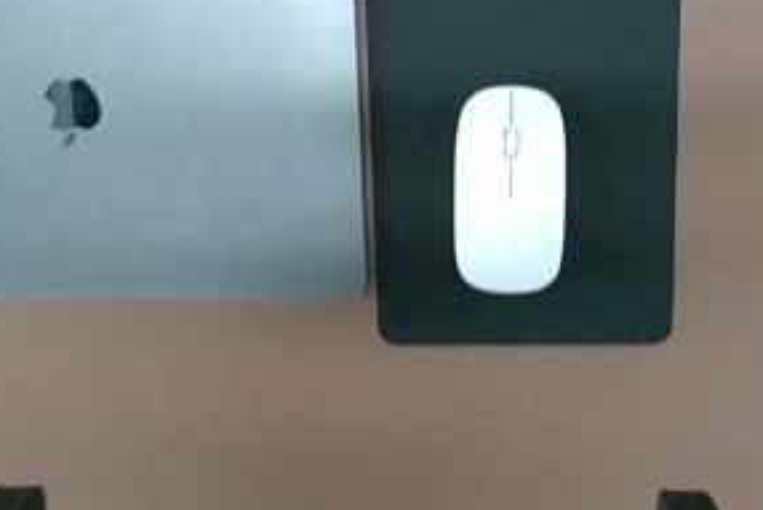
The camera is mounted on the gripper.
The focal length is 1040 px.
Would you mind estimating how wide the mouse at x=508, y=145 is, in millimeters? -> 58
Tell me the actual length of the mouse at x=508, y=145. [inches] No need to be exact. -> 4
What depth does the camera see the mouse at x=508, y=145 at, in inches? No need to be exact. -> 21
